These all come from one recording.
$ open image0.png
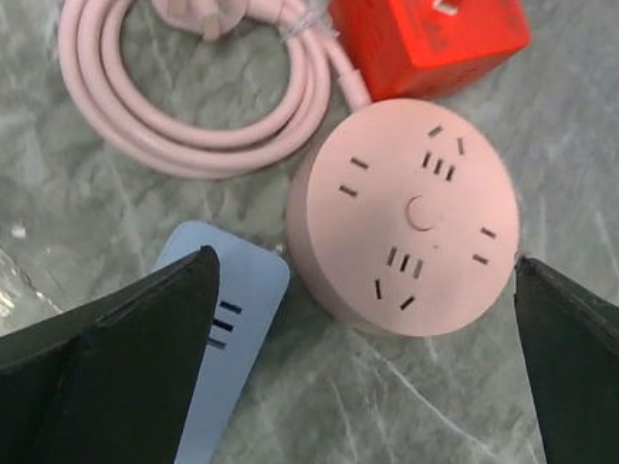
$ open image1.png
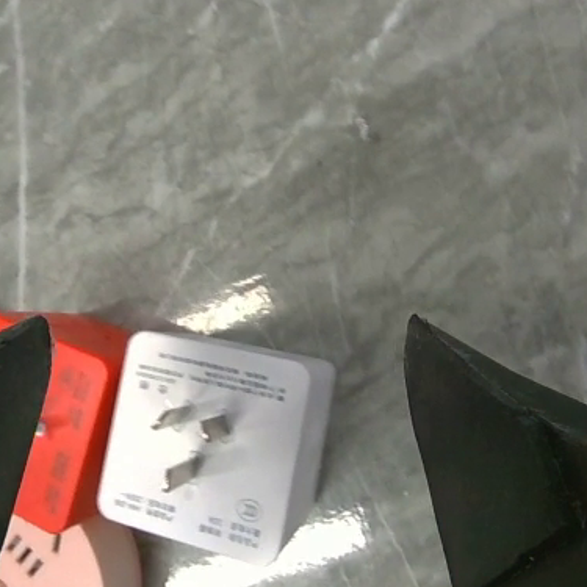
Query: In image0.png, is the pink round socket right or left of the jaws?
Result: Right.
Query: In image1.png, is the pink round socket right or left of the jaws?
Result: Left.
